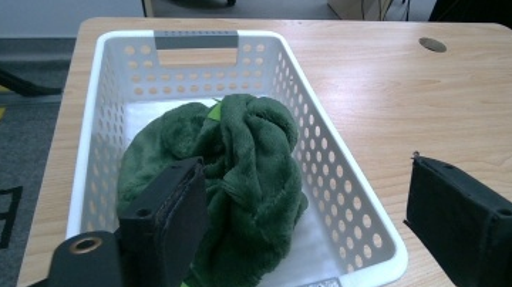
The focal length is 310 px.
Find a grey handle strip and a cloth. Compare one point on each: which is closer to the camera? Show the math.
Grey handle strip: at (169, 40), depth ~ 29.1 cm
Cloth: at (243, 139), depth ~ 19.3 cm
Comparison: 19.3 < 29.1
Answer: cloth
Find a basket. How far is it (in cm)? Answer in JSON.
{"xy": [346, 259], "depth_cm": 22.7}
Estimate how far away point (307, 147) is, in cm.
26.8
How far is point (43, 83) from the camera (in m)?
1.169
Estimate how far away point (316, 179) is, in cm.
26.0
